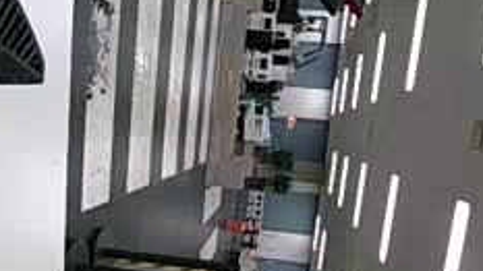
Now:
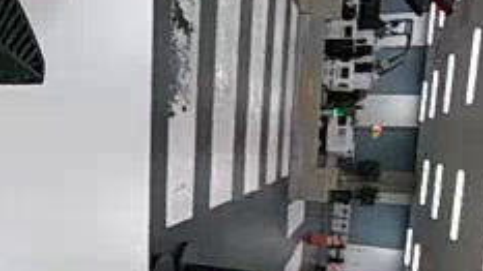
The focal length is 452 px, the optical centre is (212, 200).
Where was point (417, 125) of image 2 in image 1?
[328, 118]
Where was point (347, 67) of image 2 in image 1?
[265, 58]
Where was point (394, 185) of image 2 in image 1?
[305, 174]
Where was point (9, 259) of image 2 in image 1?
out of view
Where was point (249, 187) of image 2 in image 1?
[167, 172]
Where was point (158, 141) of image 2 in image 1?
[75, 123]
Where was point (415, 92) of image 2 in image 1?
[327, 87]
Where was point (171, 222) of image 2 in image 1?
[86, 206]
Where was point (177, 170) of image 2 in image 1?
[94, 154]
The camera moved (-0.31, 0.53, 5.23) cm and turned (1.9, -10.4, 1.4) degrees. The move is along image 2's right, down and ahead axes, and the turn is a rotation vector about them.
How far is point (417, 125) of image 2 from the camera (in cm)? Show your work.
Match in image 1: (328, 118)
Lens distortion: small
With the camera's turn undone = (328, 118) rotated by (-1.9, 10.4, -1.4) degrees = (418, 125)
Disparity in x = 418 − 417 = 1 px, too small to triangulate
Estimated depth ≈ 1290.6 cm
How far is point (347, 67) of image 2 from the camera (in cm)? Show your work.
Match in image 1: (265, 58)
Lens distortion: small
With the camera's turn undone = (265, 58) rotated by (-1.9, 10.4, -1.4) degrees = (346, 67)
Disparity in x = 346 − 347 = -1 px, too small to triangulate
Estimated depth ≈ 868.1 cm
